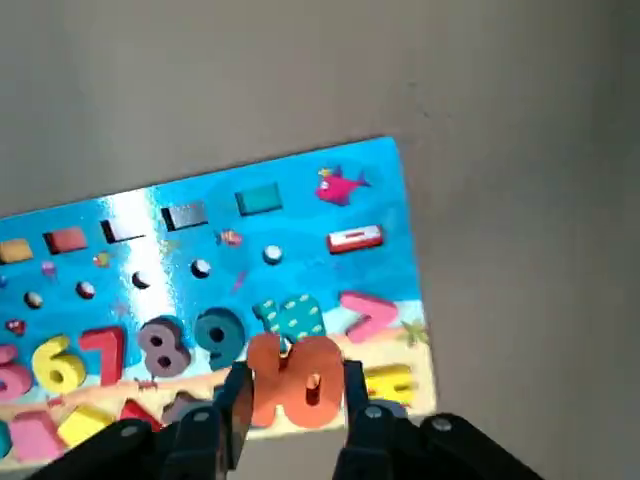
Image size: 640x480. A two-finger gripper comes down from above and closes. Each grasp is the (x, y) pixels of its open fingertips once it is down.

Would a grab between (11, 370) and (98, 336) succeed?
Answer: No

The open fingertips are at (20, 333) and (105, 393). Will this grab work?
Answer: Yes

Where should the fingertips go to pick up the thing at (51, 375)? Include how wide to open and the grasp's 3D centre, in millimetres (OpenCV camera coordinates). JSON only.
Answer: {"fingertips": [[43, 331], [80, 393]], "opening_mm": 53, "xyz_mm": [-184, 86, 273]}

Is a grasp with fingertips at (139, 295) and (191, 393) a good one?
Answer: Yes

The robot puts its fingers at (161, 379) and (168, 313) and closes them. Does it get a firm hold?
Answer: Yes

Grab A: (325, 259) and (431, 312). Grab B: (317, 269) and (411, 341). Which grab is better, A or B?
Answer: B

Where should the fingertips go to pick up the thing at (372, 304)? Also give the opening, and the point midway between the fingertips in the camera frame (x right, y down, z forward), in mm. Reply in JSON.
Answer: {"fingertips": [[313, 279], [415, 335]], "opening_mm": 76, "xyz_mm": [28, 42, 248]}

